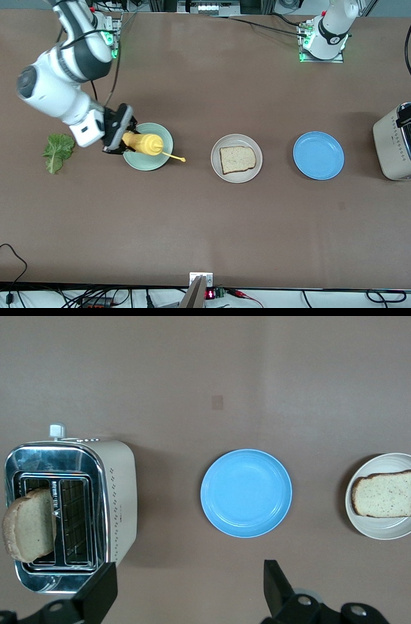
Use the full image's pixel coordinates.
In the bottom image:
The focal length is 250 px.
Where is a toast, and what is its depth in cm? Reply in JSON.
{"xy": [29, 524], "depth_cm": 35.9}
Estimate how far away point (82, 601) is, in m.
0.113
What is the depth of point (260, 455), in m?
0.534
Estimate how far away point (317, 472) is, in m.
0.556
